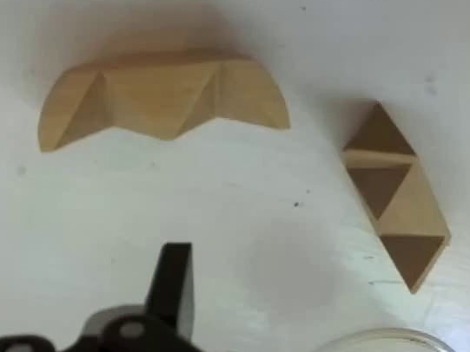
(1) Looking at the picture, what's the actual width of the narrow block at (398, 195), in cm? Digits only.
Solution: 2.1
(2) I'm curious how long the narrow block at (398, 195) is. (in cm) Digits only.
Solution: 5.5
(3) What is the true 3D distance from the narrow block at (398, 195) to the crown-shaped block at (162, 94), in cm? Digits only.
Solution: 8.0
